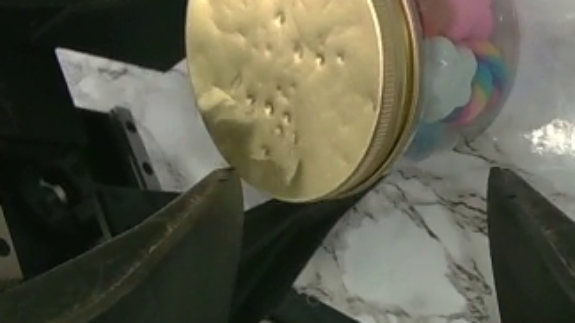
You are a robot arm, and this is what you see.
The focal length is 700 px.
How much approach distance remains between the fingertips and the jar at column 354, row 38 in centimeters? No need to be exact. Leave out the unit.
Answer:
4
